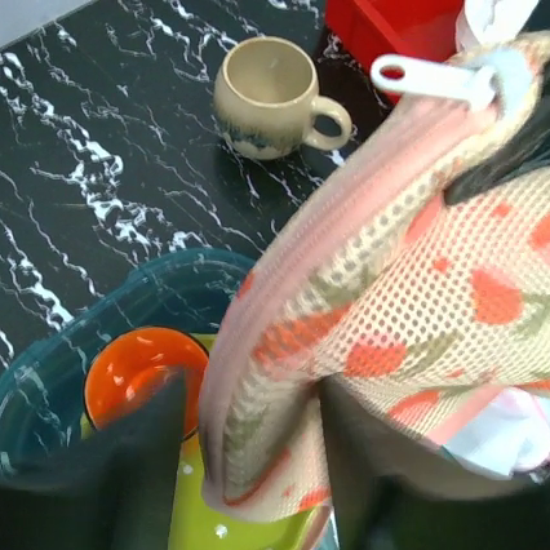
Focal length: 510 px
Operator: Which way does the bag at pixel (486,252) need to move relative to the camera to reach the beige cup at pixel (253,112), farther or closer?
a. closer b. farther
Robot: b
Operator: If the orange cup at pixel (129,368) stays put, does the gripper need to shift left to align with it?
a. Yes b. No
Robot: a
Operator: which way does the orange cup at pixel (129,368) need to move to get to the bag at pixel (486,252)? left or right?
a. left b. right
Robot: b
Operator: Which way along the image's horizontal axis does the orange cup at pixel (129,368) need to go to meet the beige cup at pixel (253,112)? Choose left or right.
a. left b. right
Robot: b
